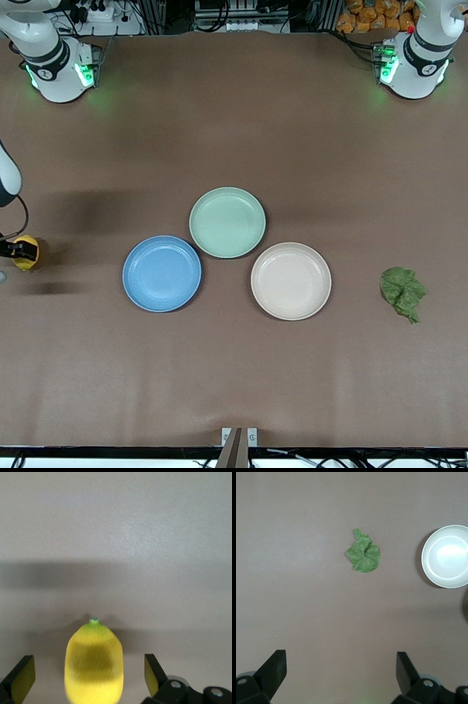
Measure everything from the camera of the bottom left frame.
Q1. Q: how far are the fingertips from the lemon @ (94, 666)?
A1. The lemon @ (94, 666) is 10 mm away.

